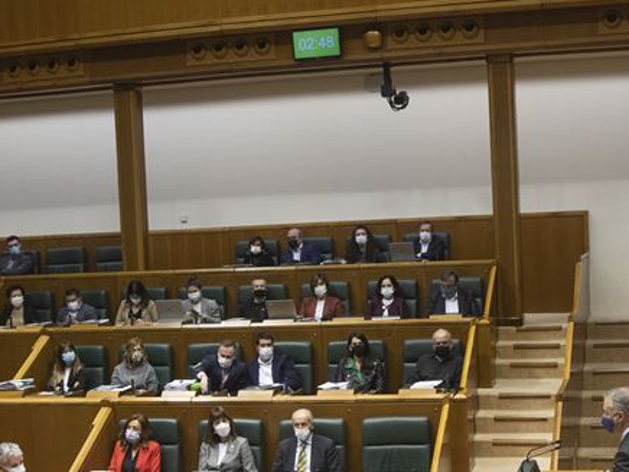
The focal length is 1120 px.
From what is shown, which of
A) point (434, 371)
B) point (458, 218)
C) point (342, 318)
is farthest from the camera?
point (458, 218)

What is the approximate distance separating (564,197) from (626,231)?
2.68 ft

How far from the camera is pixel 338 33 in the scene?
1173 centimetres

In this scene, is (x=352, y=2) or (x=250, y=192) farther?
(x=250, y=192)

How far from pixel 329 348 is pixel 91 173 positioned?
6.35 meters

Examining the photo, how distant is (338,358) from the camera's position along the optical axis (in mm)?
9555

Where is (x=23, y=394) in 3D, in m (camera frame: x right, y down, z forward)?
(-2.50, 1.38, 9.76)

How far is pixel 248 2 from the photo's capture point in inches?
470

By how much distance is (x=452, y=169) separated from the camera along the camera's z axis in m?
13.5

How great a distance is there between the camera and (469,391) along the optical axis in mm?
9030

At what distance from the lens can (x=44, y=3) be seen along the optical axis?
41.7 ft

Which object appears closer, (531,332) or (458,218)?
(531,332)

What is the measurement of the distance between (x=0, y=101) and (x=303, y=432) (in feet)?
28.2

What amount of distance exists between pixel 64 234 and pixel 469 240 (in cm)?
538

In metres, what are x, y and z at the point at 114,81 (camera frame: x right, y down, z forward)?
(-2.24, -1.73, 12.84)

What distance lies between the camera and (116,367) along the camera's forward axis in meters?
10.1

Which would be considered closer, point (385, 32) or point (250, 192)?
point (385, 32)

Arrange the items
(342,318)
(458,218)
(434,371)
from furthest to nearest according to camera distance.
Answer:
(458,218), (342,318), (434,371)

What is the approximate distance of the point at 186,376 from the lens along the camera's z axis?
32.4 feet

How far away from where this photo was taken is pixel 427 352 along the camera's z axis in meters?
9.35

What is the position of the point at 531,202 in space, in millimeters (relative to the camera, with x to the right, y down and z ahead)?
(2540, -384, 13036)

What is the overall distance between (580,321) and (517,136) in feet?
7.92

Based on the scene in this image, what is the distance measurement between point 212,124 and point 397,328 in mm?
5560
